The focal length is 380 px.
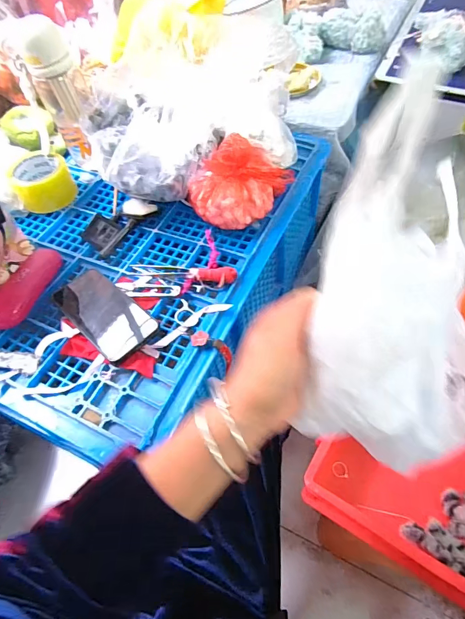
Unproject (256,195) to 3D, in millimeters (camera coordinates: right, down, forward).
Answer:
(35, -170, 565)

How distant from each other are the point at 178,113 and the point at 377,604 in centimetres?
99.5

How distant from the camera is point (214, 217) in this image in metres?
0.561

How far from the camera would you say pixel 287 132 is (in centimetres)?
61.1

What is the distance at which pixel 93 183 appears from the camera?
2.289ft

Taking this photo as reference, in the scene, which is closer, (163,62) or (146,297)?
(146,297)

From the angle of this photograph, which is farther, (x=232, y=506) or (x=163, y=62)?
(x=163, y=62)

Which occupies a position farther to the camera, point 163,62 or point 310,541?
point 310,541

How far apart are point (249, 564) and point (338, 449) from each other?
207 mm

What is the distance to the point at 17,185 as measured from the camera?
24.95 inches

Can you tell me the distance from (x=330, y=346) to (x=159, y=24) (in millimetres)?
606

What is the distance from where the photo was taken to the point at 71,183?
67.4 cm

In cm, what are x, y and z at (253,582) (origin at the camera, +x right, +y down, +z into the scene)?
(2.6, 34.5, 47.5)

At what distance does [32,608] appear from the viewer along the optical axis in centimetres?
24.8

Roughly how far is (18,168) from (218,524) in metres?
0.651

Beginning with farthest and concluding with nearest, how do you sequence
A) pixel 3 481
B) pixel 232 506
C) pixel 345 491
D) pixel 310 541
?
pixel 3 481 > pixel 310 541 > pixel 345 491 > pixel 232 506

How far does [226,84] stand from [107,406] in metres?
0.521

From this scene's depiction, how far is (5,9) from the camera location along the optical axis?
2.583 feet

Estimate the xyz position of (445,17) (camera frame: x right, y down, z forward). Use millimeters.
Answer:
(415, -570, 735)

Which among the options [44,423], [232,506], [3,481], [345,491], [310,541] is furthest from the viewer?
[3,481]

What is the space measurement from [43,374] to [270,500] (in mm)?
353

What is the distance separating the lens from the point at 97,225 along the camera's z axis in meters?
0.610

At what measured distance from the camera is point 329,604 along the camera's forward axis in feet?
2.460
